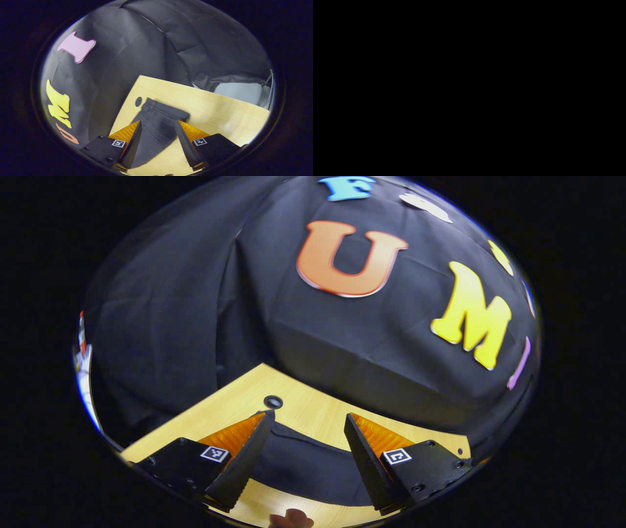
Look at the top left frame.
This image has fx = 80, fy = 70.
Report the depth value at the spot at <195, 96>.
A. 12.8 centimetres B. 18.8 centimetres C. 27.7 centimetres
B.

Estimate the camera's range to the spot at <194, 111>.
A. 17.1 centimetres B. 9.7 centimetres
A.

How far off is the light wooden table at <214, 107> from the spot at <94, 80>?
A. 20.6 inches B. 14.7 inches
A.

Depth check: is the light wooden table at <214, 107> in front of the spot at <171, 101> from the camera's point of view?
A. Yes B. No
A.

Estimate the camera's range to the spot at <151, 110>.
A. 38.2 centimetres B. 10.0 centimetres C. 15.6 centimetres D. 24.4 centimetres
D.

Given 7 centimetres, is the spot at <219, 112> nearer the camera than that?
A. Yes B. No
B.

